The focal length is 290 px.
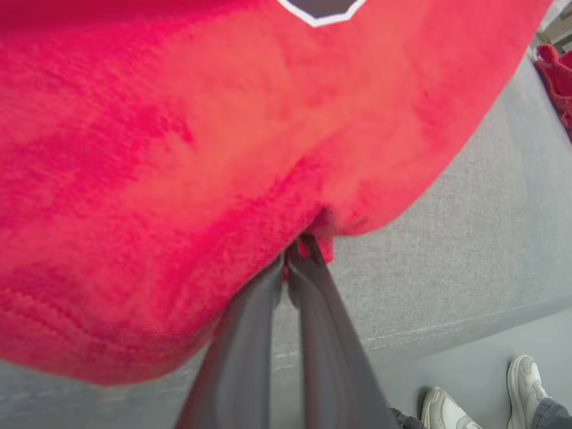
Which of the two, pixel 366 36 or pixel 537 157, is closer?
pixel 366 36

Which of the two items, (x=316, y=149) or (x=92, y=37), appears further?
(x=316, y=149)

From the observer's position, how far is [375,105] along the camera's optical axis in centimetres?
13.3

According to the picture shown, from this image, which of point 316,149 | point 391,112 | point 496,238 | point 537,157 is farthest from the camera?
point 537,157

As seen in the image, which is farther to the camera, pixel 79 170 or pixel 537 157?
pixel 537 157

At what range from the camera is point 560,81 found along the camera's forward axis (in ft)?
1.12

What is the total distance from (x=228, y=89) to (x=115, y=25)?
3.7 centimetres

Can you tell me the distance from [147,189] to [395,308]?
126 millimetres

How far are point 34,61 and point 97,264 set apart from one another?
55mm

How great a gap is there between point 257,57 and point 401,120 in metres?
0.08

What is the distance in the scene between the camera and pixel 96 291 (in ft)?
0.25

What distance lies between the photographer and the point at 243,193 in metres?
0.10

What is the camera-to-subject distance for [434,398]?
1.729ft

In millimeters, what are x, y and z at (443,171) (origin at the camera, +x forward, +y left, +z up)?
(162, -87, 24)

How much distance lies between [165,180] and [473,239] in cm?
18.0

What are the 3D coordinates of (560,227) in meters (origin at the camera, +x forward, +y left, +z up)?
(0.277, -0.263, -0.013)

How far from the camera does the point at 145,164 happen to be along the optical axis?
0.08 meters

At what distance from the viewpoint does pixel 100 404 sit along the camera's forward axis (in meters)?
0.09

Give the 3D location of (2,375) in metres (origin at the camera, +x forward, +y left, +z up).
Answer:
(0.070, 0.074, -0.042)

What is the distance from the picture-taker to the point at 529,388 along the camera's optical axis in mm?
666

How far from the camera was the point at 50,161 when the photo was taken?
7.1 cm

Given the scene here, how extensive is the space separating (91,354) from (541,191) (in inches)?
13.07

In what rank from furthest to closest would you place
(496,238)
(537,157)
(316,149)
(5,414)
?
1. (537,157)
2. (496,238)
3. (316,149)
4. (5,414)
